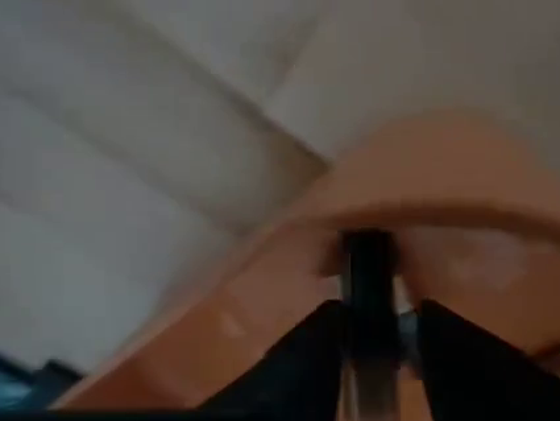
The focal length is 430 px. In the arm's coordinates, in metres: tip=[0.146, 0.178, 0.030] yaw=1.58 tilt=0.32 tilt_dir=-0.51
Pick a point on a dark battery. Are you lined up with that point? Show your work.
Dark battery: at (368, 310)
Going straight down, the gripper lands at: (383, 311)
Offset right in the picture ≈ -0.004 m
Offset up in the picture ≈ 0.009 m
Picture right, in the arm's axes = (cos(yaw), sin(yaw)) = (cos(1.58), sin(1.58)) = (-0.009, 1.000)
Picture up, in the arm's axes = (-sin(yaw), cos(yaw)) = (-1.000, -0.009)
Move = offset right * picture right + offset up * picture up = -0.004 * (-0.009, 1.000) + 0.009 * (-1.000, -0.009) = (-0.009, -0.004) m
Goal = tip + move = (0.146, 0.178) + (-0.009, -0.004) = (0.137, 0.174) m
Distance to move = sqrt((-0.009)^2 + (-0.004)^2) = 0.010 m
Lined up (within 0.02 m)? 0.010 < 0.02, so yes
